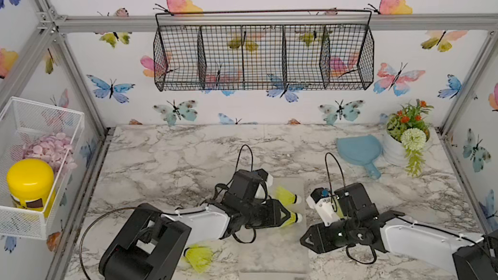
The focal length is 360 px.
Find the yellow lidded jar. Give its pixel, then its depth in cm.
(30, 182), 64.1 cm
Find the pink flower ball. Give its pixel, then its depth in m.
(56, 149), 0.705 m
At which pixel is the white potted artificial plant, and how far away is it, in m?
(408, 130), 1.019 m
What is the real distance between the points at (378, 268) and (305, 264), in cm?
18.7
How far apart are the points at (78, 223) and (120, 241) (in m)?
0.59
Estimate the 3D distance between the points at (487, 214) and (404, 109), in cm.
39.2
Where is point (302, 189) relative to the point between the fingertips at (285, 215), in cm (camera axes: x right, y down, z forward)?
5.1, -6.6, 5.0
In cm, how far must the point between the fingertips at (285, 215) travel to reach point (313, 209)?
11.7
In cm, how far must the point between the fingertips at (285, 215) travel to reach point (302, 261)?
12.7
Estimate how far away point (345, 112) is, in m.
1.22
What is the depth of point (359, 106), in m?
1.20
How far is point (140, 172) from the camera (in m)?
1.13
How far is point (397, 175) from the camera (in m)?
1.12
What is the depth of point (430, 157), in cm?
116.2
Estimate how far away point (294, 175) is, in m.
1.12
